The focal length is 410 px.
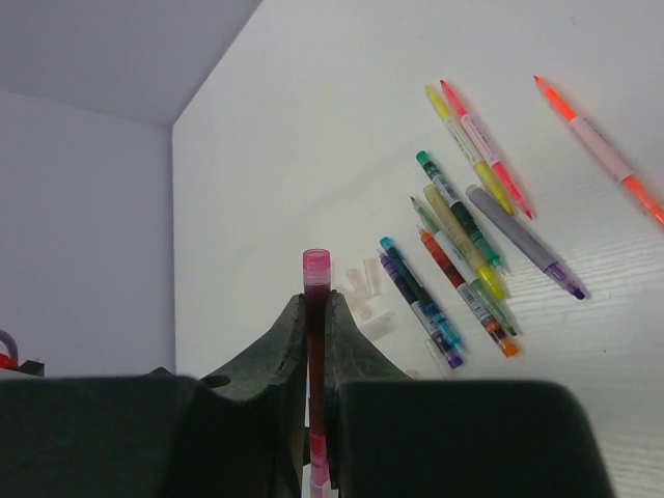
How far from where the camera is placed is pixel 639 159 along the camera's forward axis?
0.714ft

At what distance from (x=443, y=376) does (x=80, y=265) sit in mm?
690

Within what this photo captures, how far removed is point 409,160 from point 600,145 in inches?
5.76

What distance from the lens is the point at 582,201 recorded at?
239mm

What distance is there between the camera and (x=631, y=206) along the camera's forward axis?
21.9cm

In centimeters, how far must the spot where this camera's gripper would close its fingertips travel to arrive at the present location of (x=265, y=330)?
38.7

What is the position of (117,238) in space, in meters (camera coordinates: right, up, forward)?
(-0.415, 0.026, 0.783)

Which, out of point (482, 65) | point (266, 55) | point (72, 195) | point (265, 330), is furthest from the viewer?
point (72, 195)

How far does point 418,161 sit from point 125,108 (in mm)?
713

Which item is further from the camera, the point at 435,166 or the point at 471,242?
the point at 435,166

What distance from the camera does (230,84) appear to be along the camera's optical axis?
2.154ft

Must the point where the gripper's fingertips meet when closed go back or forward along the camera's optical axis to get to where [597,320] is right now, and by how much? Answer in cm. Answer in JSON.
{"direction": "forward", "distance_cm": 8.0}

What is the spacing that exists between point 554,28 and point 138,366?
78.5 cm

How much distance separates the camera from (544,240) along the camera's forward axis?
0.255 meters

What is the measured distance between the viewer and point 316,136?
1.503 feet

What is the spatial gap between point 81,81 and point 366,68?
0.591 meters

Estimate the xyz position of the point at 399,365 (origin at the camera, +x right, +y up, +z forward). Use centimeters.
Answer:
(5.5, -9.5, 34.0)

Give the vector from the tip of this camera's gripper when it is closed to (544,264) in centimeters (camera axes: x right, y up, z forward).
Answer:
(13.2, 1.2, 9.8)

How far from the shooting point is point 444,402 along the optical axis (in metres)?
0.033

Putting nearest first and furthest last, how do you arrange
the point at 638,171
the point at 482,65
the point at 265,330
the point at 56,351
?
the point at 638,171 → the point at 482,65 → the point at 265,330 → the point at 56,351

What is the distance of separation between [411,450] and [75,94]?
926mm

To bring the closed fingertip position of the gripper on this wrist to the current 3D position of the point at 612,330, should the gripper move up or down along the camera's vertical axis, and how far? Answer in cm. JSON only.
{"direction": "down", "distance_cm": 2.4}

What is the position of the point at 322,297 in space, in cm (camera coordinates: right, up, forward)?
(-0.4, -1.5, 13.7)

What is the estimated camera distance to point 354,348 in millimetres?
94

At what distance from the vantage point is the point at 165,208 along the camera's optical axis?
2.810 ft

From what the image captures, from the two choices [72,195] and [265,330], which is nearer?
[265,330]

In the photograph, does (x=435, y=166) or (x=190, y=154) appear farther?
(x=190, y=154)
